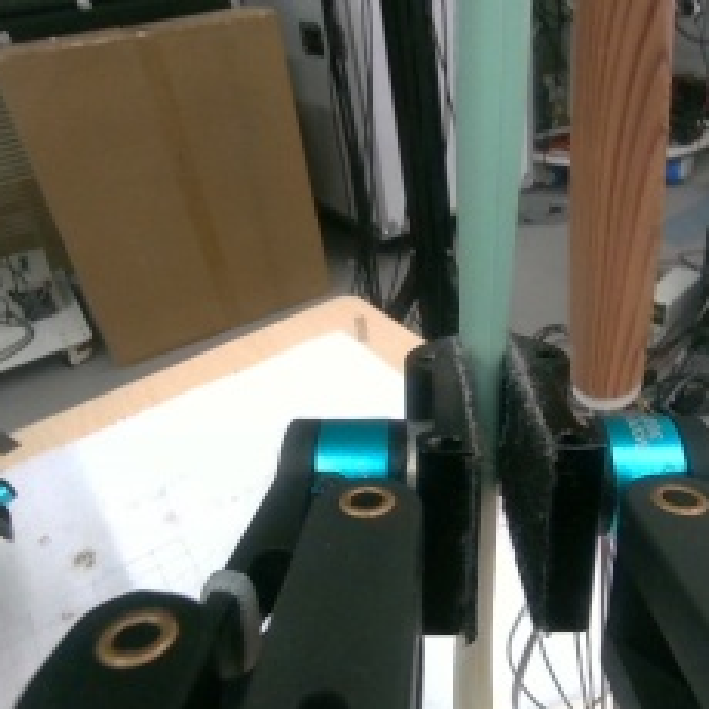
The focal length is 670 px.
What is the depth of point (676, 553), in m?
0.062
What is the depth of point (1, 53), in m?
1.565
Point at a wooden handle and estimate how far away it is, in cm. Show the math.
Location: (605, 149)
Edges: (572, 202), (661, 206)
Apparent span = sqrt((661 - 572)**2 + (206 - 202)**2) = 89 px
Actual span ~ 1.6 cm
Distance from the camera = focal length * actual span / apparent span = 670 * 1.6 / 89 = 12.0 cm
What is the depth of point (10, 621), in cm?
49.9
